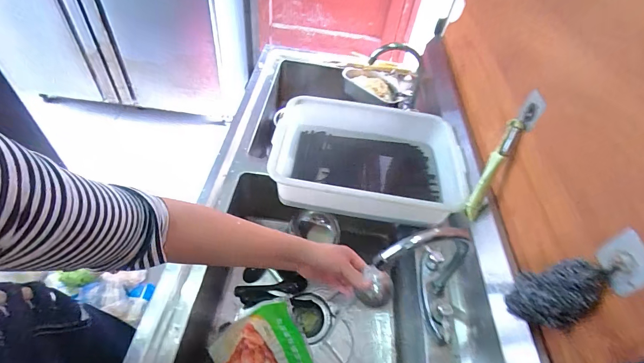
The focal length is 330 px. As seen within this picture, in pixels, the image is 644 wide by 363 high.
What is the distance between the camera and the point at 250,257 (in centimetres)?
45.9

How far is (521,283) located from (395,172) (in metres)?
0.45

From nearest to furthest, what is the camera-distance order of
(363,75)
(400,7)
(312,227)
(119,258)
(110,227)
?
(110,227) → (119,258) → (312,227) → (363,75) → (400,7)

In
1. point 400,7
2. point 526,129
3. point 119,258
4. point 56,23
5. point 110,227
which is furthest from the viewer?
point 400,7

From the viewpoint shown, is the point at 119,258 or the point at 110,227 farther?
the point at 119,258

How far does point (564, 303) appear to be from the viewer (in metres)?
0.40

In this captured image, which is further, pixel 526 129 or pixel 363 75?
pixel 363 75

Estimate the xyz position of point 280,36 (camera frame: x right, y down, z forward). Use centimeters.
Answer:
(-24.4, -85.7, 194.4)

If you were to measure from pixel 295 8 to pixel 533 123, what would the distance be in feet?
4.93

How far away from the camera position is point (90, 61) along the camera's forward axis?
60.46 inches

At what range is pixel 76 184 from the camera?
0.851 feet

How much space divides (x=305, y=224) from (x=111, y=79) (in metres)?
1.40

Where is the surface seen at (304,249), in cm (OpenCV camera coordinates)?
(-2.6, 10.0, 48.5)

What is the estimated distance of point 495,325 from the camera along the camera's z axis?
0.56 meters

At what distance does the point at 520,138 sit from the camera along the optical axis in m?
0.56

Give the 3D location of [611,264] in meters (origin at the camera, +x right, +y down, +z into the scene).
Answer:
(0.327, 0.094, 0.373)

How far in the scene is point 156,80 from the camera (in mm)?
1602

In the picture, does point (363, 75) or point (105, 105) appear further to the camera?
point (105, 105)

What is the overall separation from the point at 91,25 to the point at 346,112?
1293 millimetres

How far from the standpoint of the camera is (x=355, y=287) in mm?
510

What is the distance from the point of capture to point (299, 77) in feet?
3.65

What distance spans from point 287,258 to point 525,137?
17.38 inches

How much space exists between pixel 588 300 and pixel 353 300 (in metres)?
0.49
